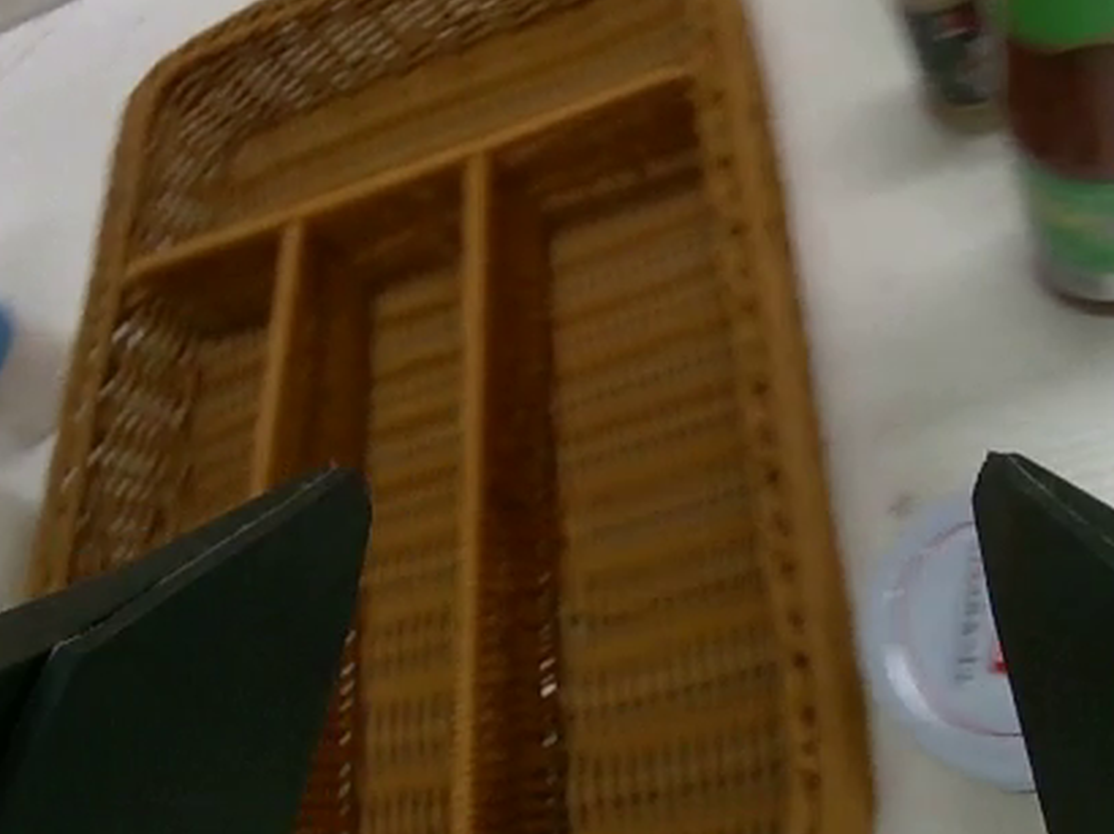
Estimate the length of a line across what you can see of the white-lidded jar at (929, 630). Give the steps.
Actual span ≈ 5.3 cm
Edges: (905, 524), (962, 773)
Apparent span = √((962 − 905)² + (773 − 524)²) = 255 px
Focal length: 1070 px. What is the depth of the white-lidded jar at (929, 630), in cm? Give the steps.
Depth = focal length × actual span / apparent span = 1070 × 5.3 / 255 = 22.2 cm
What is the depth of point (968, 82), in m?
0.357
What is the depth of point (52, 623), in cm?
9.0
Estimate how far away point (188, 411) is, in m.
0.461
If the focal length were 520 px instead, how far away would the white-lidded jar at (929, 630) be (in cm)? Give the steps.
Depth = focal length × actual span / apparent span = 520 × 5.3 / 255 = 10.8 cm
